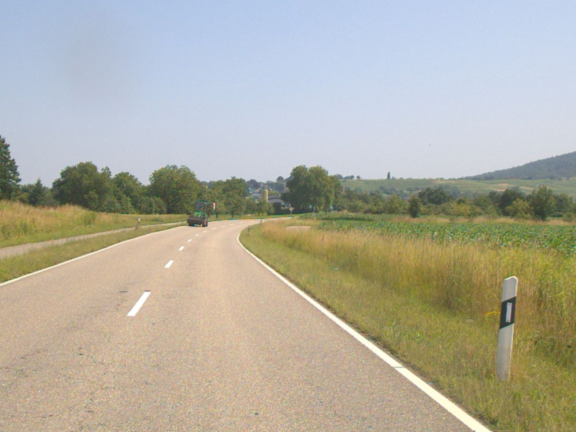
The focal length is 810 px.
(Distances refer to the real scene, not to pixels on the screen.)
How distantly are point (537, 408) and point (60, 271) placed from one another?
55.5ft

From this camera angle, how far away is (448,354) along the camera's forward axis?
8.66 meters

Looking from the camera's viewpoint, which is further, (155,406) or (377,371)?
(377,371)

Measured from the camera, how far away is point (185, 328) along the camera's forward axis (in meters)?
11.0

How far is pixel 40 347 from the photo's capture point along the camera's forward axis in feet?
29.9

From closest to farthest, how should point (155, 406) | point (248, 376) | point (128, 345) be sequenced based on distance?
point (155, 406), point (248, 376), point (128, 345)

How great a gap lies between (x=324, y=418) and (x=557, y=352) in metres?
4.45

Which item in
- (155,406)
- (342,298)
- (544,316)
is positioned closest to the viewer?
(155,406)

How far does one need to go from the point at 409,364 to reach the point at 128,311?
5.62m

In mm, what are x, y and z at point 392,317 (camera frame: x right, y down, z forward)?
(1497, 1387, 11710)

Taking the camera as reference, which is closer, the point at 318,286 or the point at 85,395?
the point at 85,395

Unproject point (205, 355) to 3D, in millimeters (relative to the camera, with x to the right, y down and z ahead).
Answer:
(-902, 1462, 8817)

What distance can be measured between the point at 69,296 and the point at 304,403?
917cm

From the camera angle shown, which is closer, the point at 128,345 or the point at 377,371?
the point at 377,371

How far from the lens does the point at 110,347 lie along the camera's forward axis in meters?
9.22

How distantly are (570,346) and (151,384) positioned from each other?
5097 mm

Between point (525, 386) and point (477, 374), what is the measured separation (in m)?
0.62

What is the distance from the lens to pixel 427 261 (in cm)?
1642

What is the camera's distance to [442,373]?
8.04m

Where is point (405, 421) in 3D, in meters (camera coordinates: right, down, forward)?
(0.90, 1.51, 6.28)

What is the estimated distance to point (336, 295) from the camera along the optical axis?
596 inches

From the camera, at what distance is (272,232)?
51.8 m

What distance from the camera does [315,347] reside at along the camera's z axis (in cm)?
978
